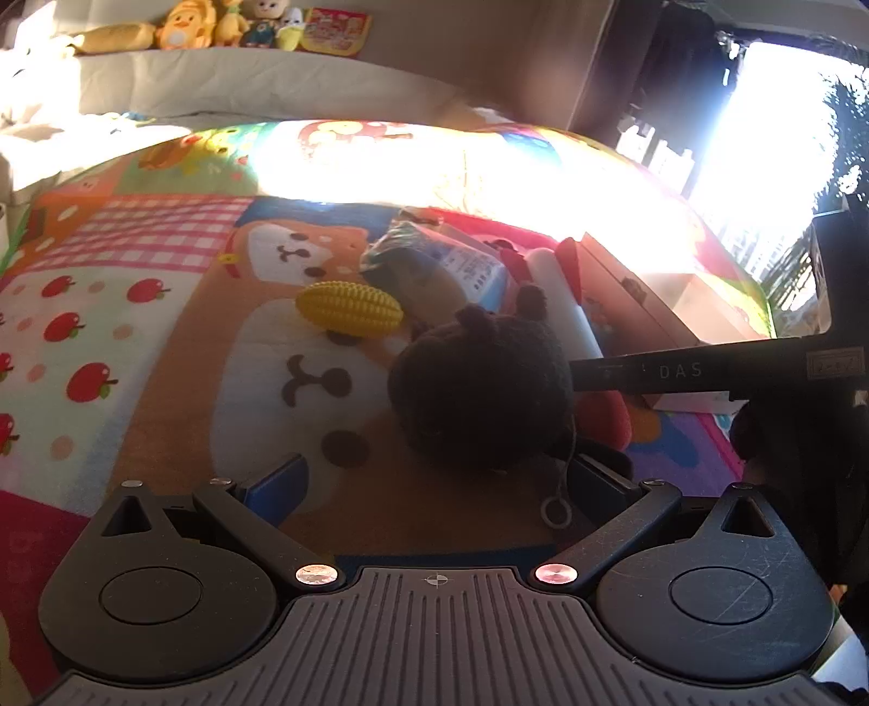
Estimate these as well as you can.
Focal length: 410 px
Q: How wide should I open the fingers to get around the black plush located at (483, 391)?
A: The real width of the black plush located at (483, 391) is roughly 80 millimetres.
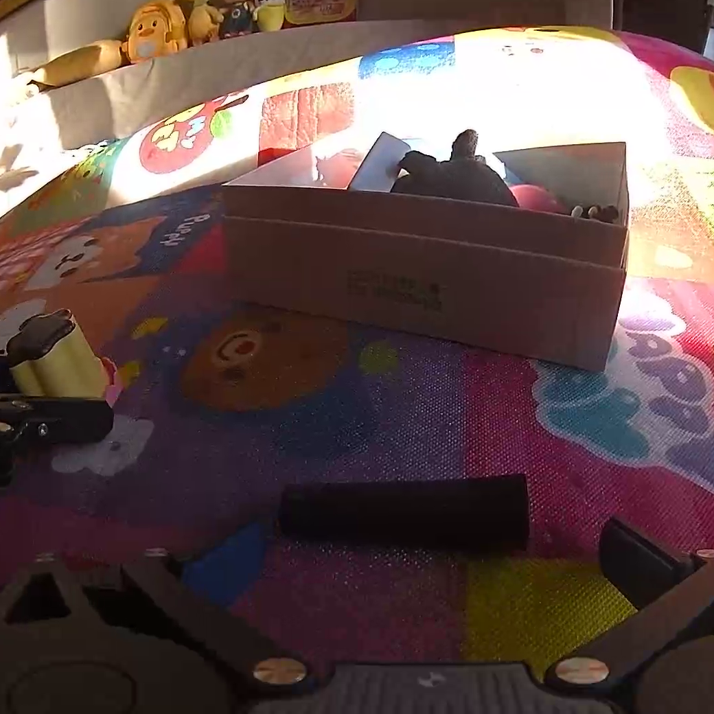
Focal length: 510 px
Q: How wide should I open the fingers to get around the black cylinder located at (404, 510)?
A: The real width of the black cylinder located at (404, 510) is roughly 21 millimetres.
